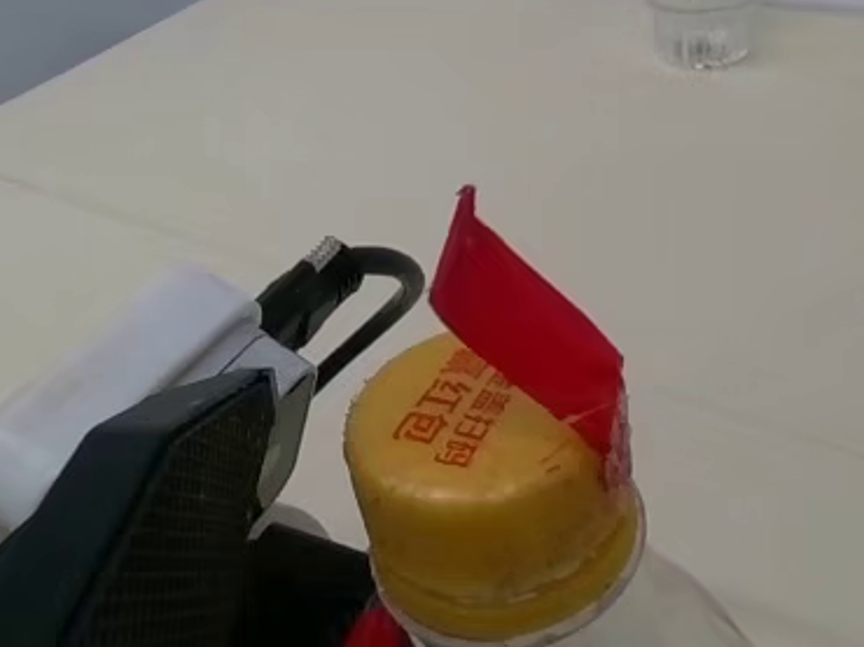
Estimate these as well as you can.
Is the breadth of the yellow cap smaller than 2.2 inches?
Answer:
yep
